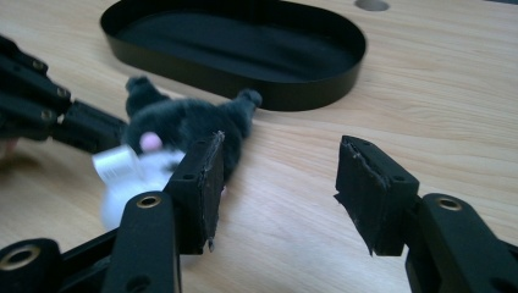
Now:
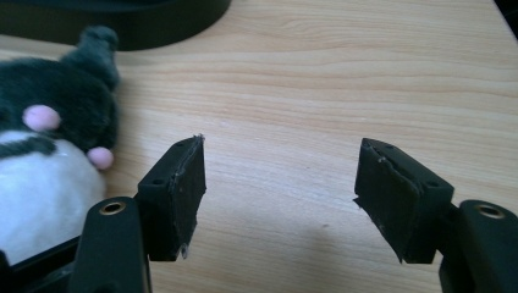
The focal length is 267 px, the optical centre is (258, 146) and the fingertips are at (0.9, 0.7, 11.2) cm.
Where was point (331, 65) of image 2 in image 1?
[455, 156]
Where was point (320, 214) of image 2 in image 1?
out of view
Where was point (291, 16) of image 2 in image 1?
[413, 102]
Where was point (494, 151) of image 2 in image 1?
out of view
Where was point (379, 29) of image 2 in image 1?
[505, 129]
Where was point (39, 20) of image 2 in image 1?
[215, 78]
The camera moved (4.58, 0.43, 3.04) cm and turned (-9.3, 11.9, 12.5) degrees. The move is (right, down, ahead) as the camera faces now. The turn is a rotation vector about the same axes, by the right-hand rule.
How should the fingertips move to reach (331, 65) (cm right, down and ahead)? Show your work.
Match in image 1: (455, 156)
Lens distortion: small
Without the rotation = (455, 156) rotated by (9.3, -11.9, -12.5) degrees = (376, 81)
Parallax in x = 376 − 331 = 45 px
Pixels from centre = 376 − 258 = 118 px
Depth = (focal length × move right − pixels from centre × move ahead) / parallax = (267 × 4.58 − 118 × 3.04) / 45 = (1222.86 − 358.72) / 45 = 864.14 / 45 = 19.2 cm
Right of the camera = (x − centre x) × depth / focal length = (331 − 258) × 19.2 / 267 = 5.2 cm
Down from the camera = (y − centre y) × depth / focal length = (65 − 146) × 19.2 / 267 = -5.8 cm
Offset = (right, down, depth) − fingertips = (5.2, -5.8, 19.2) − (0.9, 0.7, 11.2) = (4.3, -6.5, 8.0) cm
Would the fingertips close on that exact spot? no
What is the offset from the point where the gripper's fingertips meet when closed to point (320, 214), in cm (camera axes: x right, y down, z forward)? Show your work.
Match in image 1: out of view, so can't triangulate
Depth by eye ≈ 12.6 cm
Right of the camera = (x − centre x) × depth / focal length = (320 − 258) × 12.6 / 267 = 2.9 cm
Down from the camera = (y − centre y) × depth / focal length = (214 − 146) × 12.6 / 267 = 3.2 cm
Offset = (right, down, depth) − fingertips = (2.9, 3.2, 12.6) − (0.9, 0.7, 11.2) = (2.0, 2.5, 1.4) cm
Would the fingertips close on that exact spot? no
